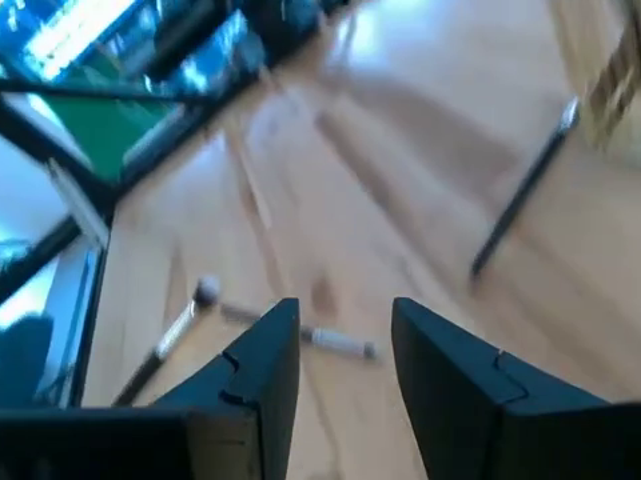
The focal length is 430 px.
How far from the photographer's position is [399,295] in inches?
9.90

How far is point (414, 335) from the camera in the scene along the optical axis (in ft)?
0.291

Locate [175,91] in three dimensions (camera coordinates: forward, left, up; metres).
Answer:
(0.615, 0.208, 0.214)

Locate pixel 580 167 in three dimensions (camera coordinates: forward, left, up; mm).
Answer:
(235, -140, 39)

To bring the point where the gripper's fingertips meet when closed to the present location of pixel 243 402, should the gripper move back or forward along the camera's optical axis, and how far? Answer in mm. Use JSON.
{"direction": "back", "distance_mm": 52}

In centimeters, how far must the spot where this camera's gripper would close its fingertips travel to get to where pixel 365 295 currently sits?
15.9

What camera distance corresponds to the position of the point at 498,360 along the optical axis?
7.3cm

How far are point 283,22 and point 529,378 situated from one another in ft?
2.066

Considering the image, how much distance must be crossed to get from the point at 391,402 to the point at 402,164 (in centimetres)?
17.6

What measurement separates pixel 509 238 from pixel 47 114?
63.0cm

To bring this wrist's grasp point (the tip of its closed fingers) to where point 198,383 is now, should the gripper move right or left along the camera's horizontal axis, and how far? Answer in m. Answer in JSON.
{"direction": "left", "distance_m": 0.026}

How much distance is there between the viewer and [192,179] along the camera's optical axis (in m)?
0.544

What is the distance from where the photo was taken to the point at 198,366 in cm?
31.8

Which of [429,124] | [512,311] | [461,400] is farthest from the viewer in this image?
[429,124]

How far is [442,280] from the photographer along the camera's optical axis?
0.242 metres

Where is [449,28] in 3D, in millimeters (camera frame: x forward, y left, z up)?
(404, -120, 197)

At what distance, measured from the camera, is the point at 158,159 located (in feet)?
2.135

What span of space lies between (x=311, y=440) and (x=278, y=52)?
0.539m

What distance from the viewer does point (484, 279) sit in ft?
0.745

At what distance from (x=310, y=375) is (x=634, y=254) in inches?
6.84

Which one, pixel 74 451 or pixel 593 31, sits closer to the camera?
pixel 74 451

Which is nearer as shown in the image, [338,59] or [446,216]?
[446,216]

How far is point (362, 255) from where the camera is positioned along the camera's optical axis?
28.9cm

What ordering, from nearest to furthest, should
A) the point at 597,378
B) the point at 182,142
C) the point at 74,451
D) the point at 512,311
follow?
the point at 74,451 → the point at 597,378 → the point at 512,311 → the point at 182,142

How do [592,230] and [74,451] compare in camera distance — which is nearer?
[74,451]

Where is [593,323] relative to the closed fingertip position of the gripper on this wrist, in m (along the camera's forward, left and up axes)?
(0.075, -0.108, -0.017)

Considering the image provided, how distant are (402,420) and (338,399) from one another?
0.040 metres
